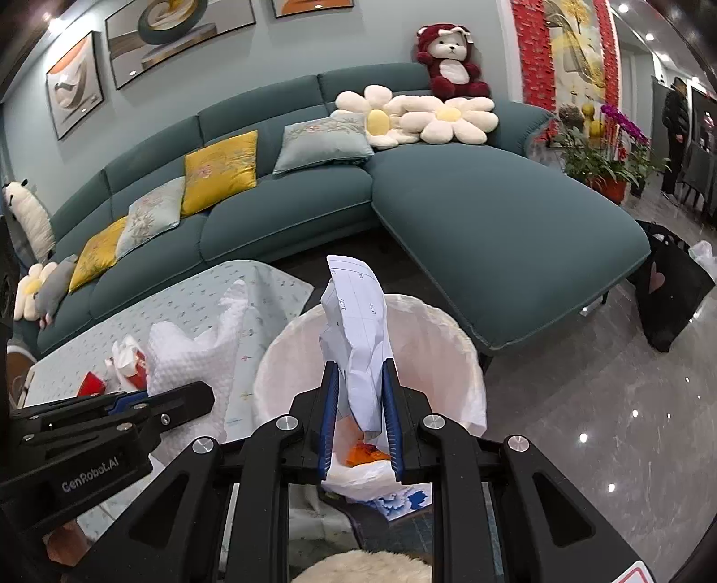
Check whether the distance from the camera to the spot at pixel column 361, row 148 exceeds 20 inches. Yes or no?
yes
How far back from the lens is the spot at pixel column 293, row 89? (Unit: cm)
118.3 centimeters
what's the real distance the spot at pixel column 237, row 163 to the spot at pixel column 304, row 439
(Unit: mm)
1315 millimeters
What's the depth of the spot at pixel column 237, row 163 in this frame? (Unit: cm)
106.6 centimeters
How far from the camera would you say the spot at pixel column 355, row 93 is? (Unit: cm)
121.1 centimeters
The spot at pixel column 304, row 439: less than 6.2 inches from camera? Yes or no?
yes
